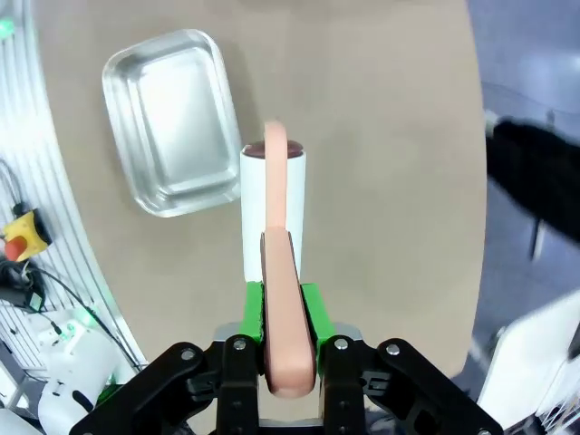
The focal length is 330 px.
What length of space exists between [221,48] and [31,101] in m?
0.412

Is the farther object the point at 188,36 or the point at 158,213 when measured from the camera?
the point at 158,213

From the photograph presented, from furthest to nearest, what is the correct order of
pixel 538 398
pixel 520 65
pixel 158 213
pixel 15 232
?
pixel 520 65 > pixel 538 398 > pixel 15 232 > pixel 158 213

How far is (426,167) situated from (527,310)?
78.30 inches

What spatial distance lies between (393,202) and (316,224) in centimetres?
11.1

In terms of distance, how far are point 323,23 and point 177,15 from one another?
0.579ft

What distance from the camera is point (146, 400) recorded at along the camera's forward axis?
8.1cm

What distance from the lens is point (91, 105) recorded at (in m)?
0.342

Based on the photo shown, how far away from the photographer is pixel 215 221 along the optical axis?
1.366 ft

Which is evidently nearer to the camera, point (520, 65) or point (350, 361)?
point (350, 361)

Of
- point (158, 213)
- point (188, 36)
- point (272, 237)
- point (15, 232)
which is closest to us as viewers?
point (272, 237)

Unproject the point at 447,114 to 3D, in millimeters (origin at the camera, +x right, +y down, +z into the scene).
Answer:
(215, -150, 402)

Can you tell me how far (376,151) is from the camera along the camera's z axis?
16.12 inches

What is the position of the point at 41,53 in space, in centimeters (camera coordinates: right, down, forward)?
(-33.2, -22.6, 30.3)

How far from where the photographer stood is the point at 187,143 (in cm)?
37.7

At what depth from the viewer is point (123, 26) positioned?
1.032 feet

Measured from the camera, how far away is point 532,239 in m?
1.514

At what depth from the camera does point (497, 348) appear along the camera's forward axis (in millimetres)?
625

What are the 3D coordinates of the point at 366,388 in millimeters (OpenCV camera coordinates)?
(27, 59, 106)

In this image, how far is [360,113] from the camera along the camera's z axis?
390mm

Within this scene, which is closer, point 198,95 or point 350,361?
point 350,361

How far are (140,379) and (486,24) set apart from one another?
5.431ft

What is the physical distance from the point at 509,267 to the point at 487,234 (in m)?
0.331
